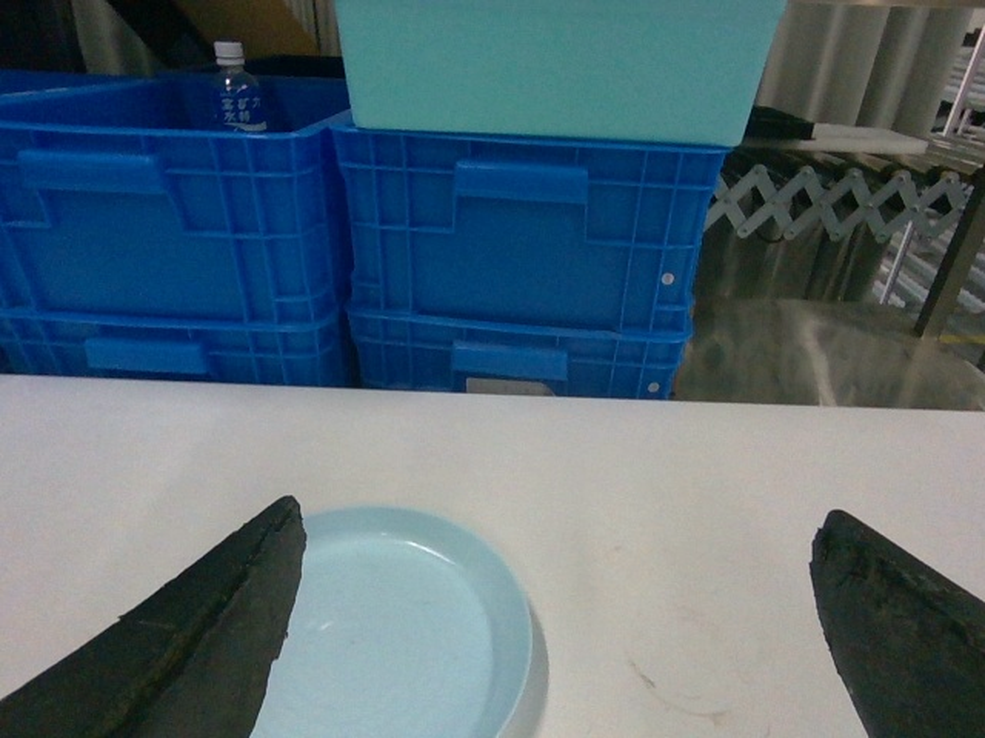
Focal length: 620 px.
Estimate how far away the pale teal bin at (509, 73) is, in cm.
44.8
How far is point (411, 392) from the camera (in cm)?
54.0
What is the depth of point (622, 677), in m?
0.31
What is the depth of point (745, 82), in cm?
43.5
